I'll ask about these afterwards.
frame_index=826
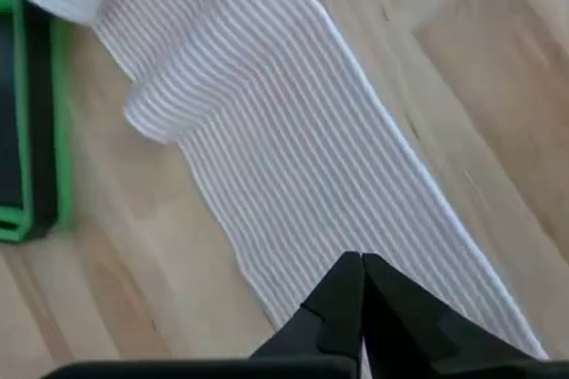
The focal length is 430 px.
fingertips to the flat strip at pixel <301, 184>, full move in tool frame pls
Left 1.7 cm / up 0.7 cm / forward 4.7 cm.
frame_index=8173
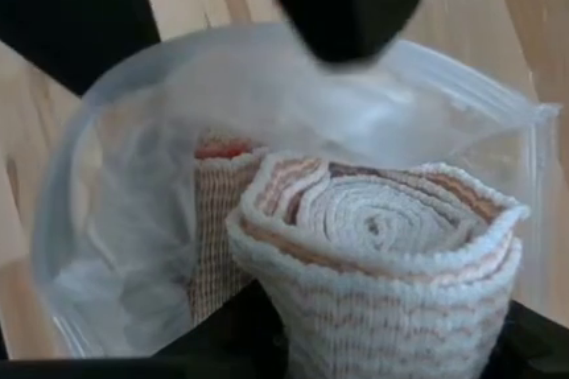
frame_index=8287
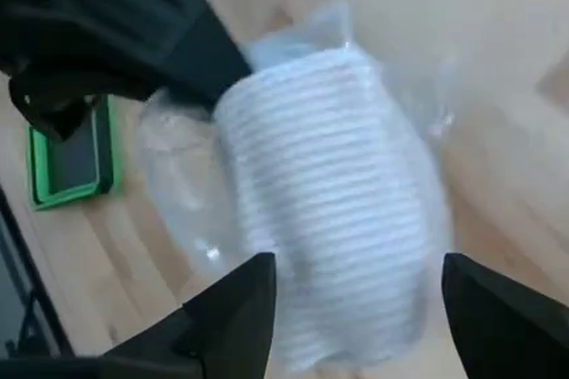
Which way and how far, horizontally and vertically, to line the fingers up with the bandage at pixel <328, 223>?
Left 0.9 cm / up 0.7 cm.
